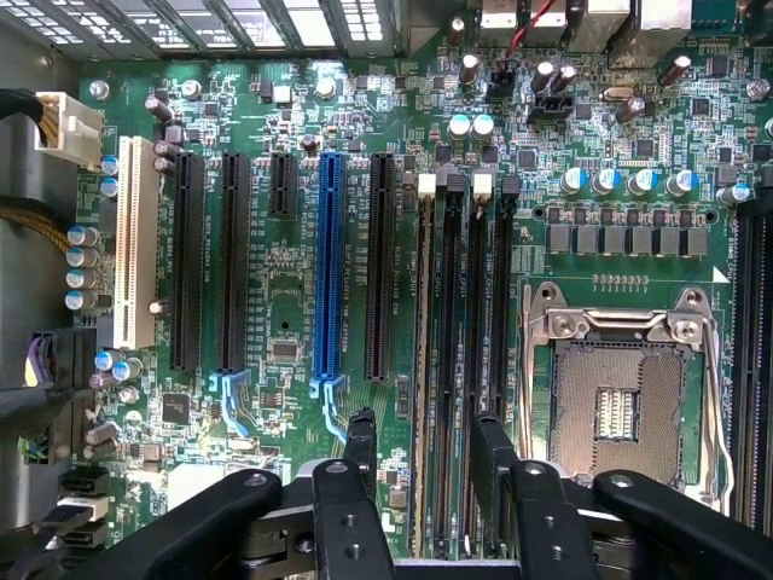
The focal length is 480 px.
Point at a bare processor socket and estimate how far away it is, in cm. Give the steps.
Pixel: (622, 400)
Edge pixels: (519, 390), (720, 395)
Size in pixels = √((720 − 519)² + (395 − 390)²) = 201 px
Real size ≈ 7.7 cm
Depth = focal length × real size ÷ size in pixels = 480 × 7.7 ÷ 201 = 18.4 cm
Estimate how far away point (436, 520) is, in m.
0.191
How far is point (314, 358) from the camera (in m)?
0.191
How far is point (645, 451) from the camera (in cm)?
18.5
